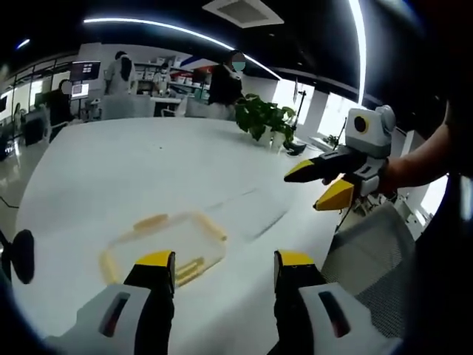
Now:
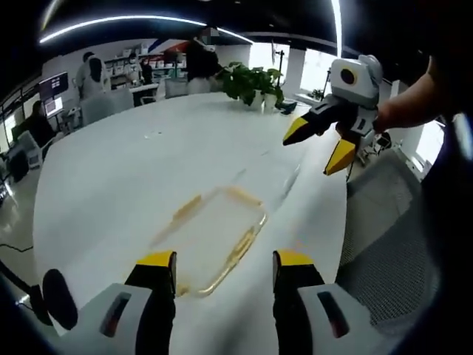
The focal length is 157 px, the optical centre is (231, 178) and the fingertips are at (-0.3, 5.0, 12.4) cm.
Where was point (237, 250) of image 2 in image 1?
[178, 275]
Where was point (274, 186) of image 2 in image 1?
[250, 224]
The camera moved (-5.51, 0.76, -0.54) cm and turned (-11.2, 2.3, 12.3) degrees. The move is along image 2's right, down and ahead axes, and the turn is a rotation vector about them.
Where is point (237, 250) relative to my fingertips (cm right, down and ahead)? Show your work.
Same point in image 1: (178, 275)
Lens distortion: too large to triangulate
Depth by eye ≈ 17.8 cm
Right of the camera ≈ 0.8 cm
Down from the camera ≈ 8.7 cm
Offset = (right, down, depth) - fingertips = (0.8, 8.7, 17.8) - (-0.3, 5.0, 12.4) = (1.1, 3.7, 5.4) cm
Would closing now pinch that exact spot? no
